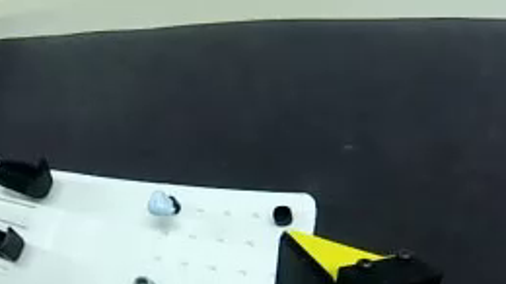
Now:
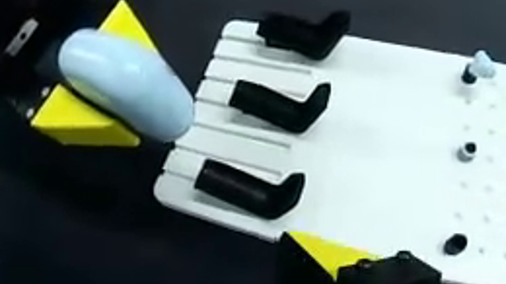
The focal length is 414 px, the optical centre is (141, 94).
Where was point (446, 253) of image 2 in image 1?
out of view
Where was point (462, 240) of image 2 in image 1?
out of view
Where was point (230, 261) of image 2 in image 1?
out of view
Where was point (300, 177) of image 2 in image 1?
out of view
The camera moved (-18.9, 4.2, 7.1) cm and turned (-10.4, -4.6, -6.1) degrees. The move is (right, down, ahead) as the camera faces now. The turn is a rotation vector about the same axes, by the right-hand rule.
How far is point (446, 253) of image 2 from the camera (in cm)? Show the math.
Same point in image 1: out of view, so can't triangulate
Depth by eye ≈ 17.4 cm
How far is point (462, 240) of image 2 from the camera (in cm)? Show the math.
Same point in image 1: out of view, so can't triangulate
Depth by eye ≈ 16.7 cm
